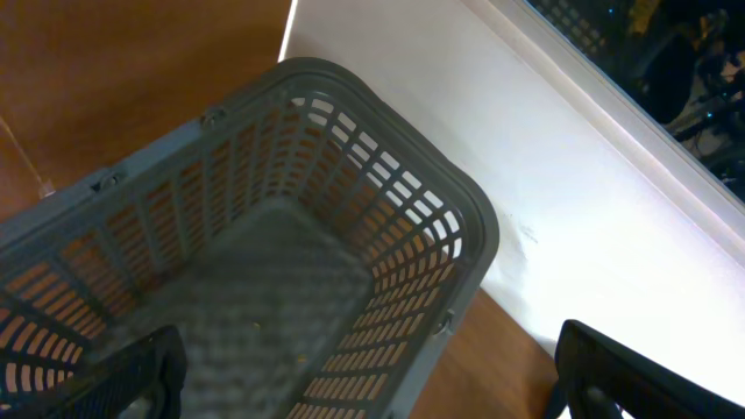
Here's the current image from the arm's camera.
the grey basket at (x=384, y=185) depth along approach from fingertips: 14.8in
the grey basket at (x=384, y=185) left-right relation to gripper: right
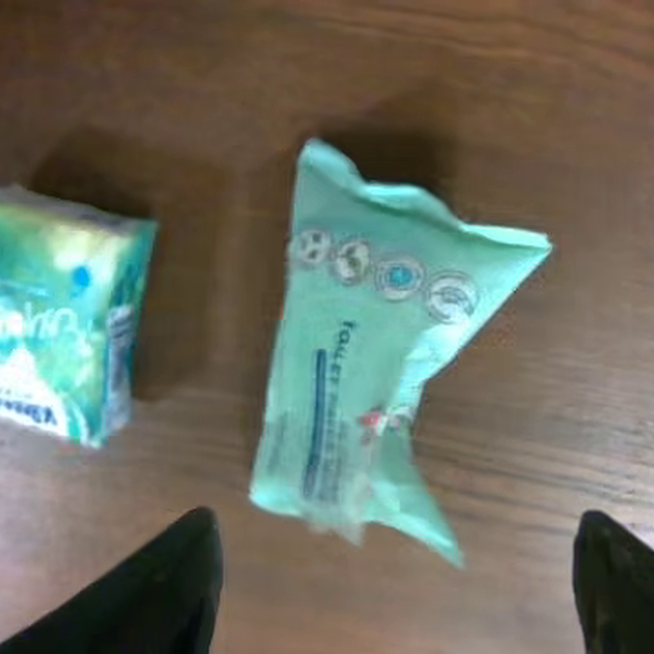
the smaller green tissue pack at (x=51, y=315) depth along approach from fingertips: 3.6in
the smaller green tissue pack at (x=51, y=315) left-right relation to gripper: left
